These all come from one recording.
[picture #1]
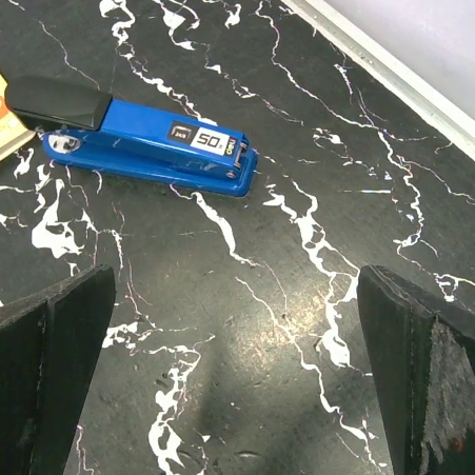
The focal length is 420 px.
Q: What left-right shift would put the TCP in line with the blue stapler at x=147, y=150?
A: 0.055m to the left
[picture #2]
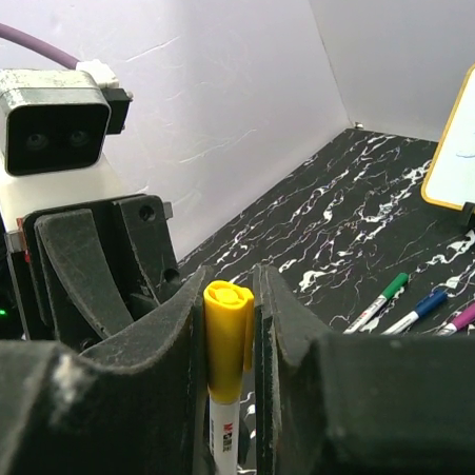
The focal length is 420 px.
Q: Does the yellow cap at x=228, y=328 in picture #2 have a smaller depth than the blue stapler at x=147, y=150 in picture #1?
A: yes
